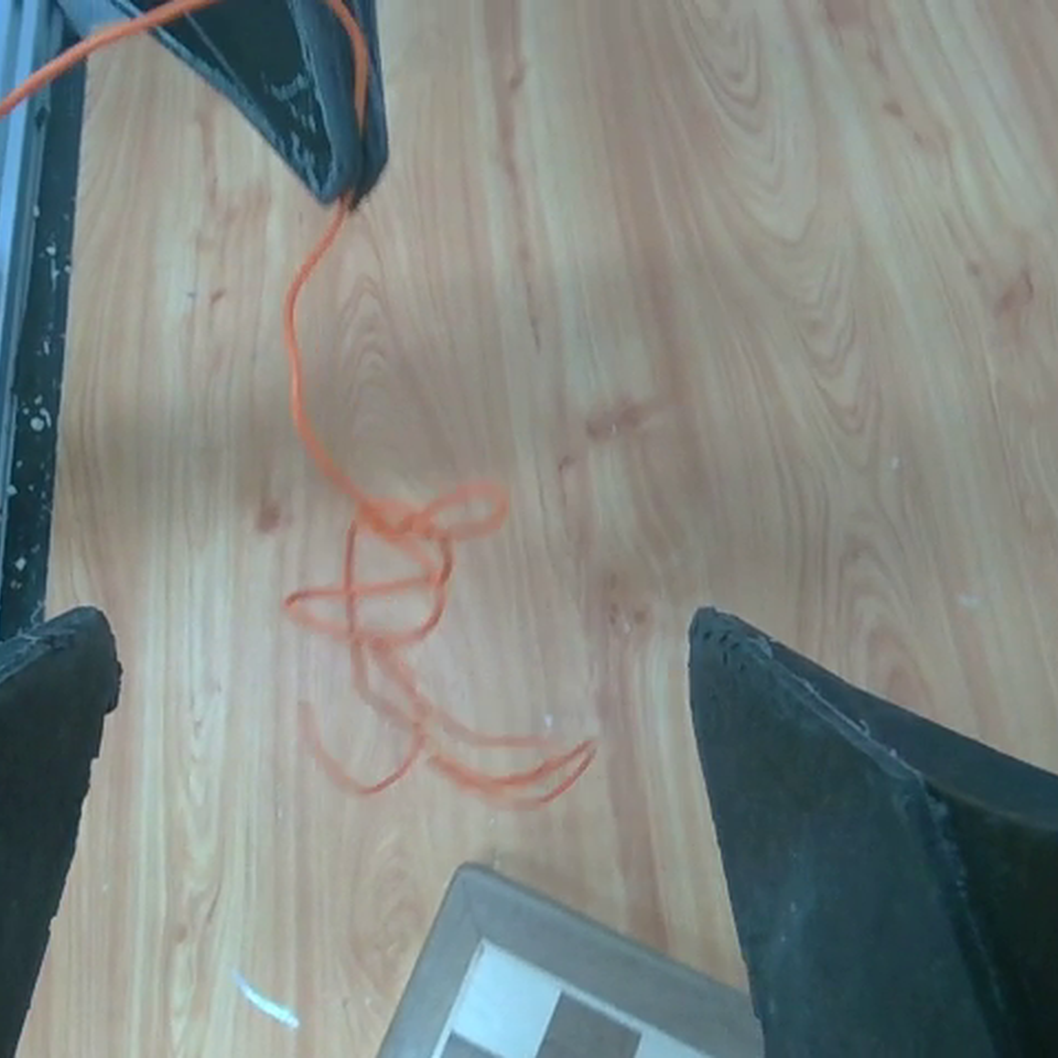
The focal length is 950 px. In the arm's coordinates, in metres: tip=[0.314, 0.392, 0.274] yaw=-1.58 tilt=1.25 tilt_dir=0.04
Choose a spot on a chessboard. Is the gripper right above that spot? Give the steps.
Chessboard: at (532, 986)
Where the gripper would land: (514, 789)
Error right in the image: about 0.006 m
Error up in the image: about -0.071 m
Image right, in the arm's axes = (cos(yaw), sin(yaw)) = (cos(-1.58), sin(-1.58)) = (-0.009, -1.000)
Image up, in the arm's axes = (-sin(yaw), cos(yaw)) = (1.000, -0.009)
Move = error right * image right + error up * image up = 0.006 * (-0.009, -1.000) + (-0.071) * (1.000, -0.009) = (-0.071, -0.005) m
Target = tip + move = (0.314, 0.392) + (-0.071, -0.005) = (0.243, 0.387) m
Distance to move = sqrt((-0.071)^2 + (-0.005)^2) = 0.071 m
Lined up (within 0.02 m)? 0.071 >= 0.02, so no
